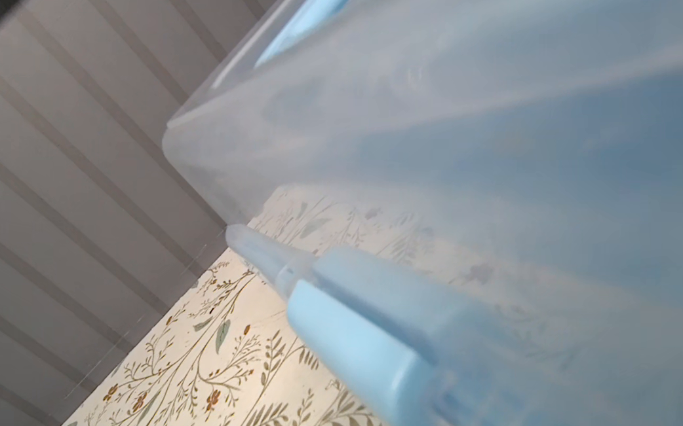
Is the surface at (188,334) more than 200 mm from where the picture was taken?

yes

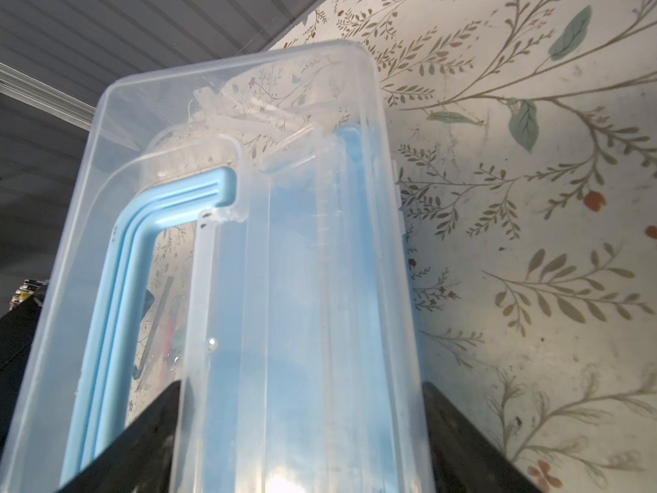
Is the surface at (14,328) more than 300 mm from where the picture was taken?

no

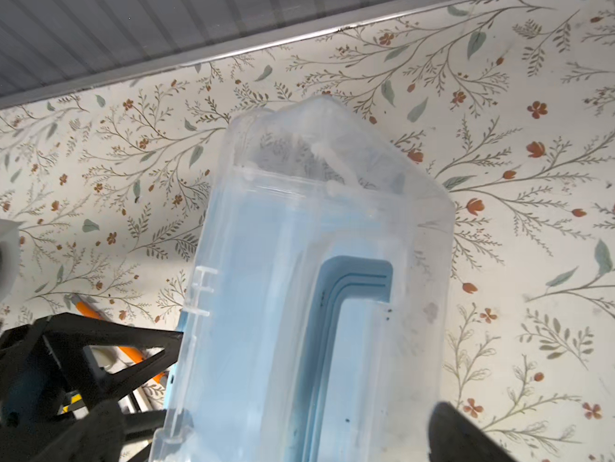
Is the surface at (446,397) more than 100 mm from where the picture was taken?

yes

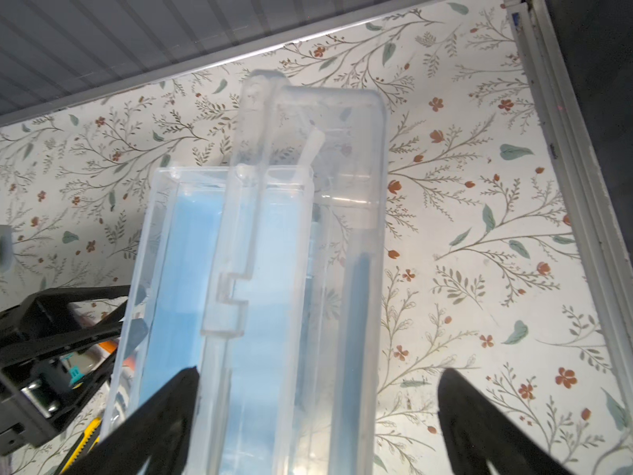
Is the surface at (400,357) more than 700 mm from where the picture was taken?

no

